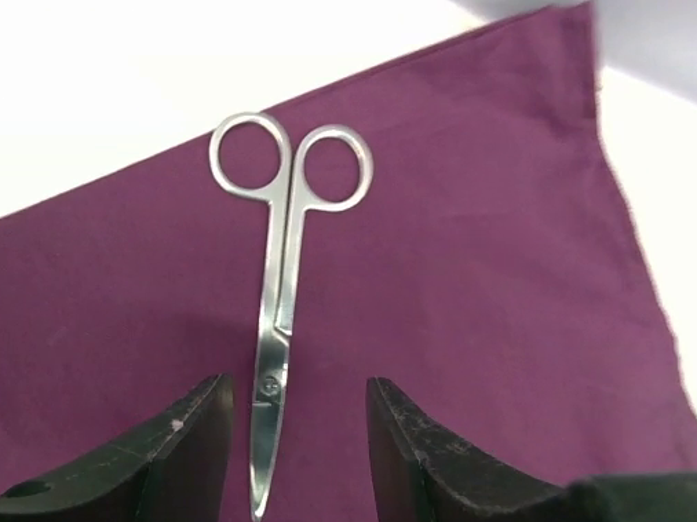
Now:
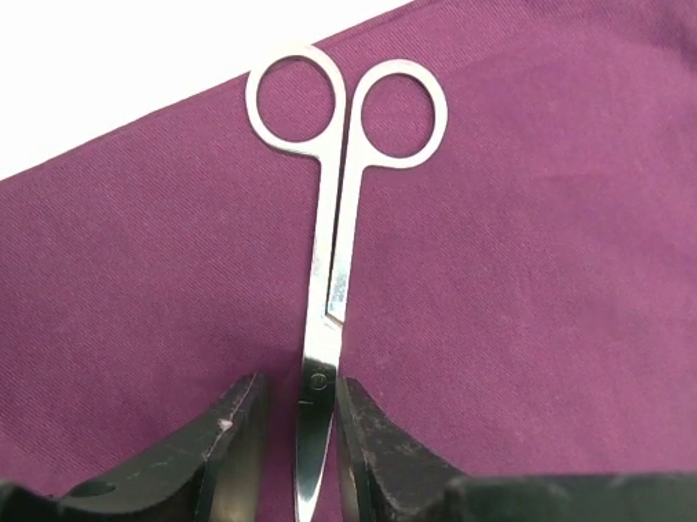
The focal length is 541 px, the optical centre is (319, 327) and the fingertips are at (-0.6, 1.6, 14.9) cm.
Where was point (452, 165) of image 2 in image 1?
[376, 208]
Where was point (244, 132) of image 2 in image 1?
[207, 181]
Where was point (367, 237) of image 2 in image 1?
[308, 266]
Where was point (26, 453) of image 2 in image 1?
[22, 450]
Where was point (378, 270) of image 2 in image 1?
[318, 293]
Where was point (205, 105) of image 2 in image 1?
[176, 158]
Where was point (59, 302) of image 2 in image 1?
[50, 319]
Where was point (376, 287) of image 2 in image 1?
[317, 306]
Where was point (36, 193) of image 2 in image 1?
[30, 228]
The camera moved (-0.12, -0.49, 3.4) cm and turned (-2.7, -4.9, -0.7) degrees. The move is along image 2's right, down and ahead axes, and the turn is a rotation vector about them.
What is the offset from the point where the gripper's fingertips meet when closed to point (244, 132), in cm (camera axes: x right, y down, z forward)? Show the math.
In image 1: (207, 181)
Lens distortion: small
Without the rotation = (207, 181) rotated by (2.7, 4.9, 0.7) degrees = (255, 154)
Disparity in y = 154 − 132 = 22 px
Pixels from centre = 154 − 327 = -173 px
Depth = (focal length × move down − pixels from centre × move ahead) / disparity = (541 × (-0.49) − (-173) × 3.4) / 22 = (-265.09 − (-588.2)) / 22 = 323.11 / 22 = 14.7 cm
Right of the camera = (x − centre x) × depth / focal length = (244 − 319) × 14.7 / 541 = -2.0 cm
Down from the camera = (y − centre y) × depth / focal length = (132 − 327) × 14.7 / 541 = -5.3 cm
Offset = (right, down, depth) − fingertips = (-2.0, -5.3, 14.7) − (-0.6, 1.6, 14.9) = (-1.4, -6.9, -0.2) cm
Between the fingers? no
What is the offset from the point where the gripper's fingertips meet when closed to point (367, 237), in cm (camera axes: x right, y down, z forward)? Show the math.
In image 1: (308, 266)
Lens distortion: small
Without the rotation = (308, 266) rotated by (2.7, 4.9, 0.7) degrees = (355, 240)
Disparity in x = 355 − 367 = -12 px
Pixels from centre = 355 − 319 = 36 px
Depth = (focal length × move right − pixels from centre × move ahead) / disparity = (541 × (-0.12) − 36 × 3.4) / (-12) = (-64.92 − 122.4) / (-12) = -187.32 / (-12) = 15.6 cm
Right of the camera = (x − centre x) × depth / focal length = (367 − 319) × 15.6 / 541 = 1.4 cm
Down from the camera = (y − centre y) × depth / focal length = (237 − 327) × 15.6 / 541 = -2.6 cm
Offset = (right, down, depth) − fingertips = (1.4, -2.6, 15.6) − (-0.6, 1.6, 14.9) = (2.0, -4.2, 0.7) cm
Between the fingers? no
